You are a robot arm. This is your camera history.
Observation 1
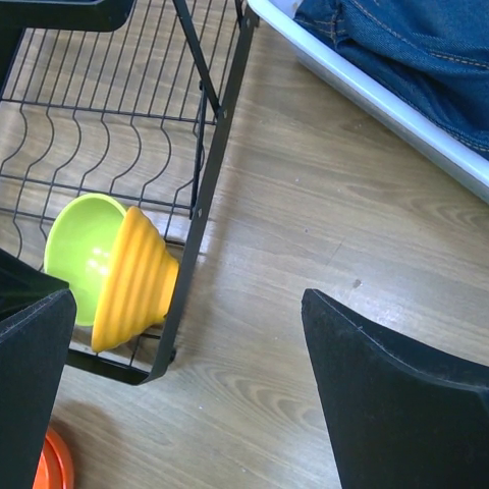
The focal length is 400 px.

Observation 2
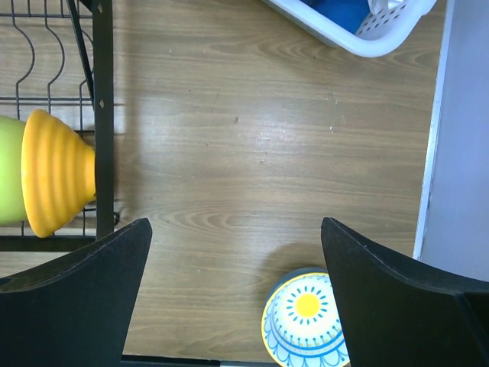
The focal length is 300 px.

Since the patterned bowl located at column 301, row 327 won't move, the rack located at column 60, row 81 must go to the right in the image to meet it.
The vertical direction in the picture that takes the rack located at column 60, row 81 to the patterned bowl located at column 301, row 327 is down.
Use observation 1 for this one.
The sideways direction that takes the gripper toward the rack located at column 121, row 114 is left.
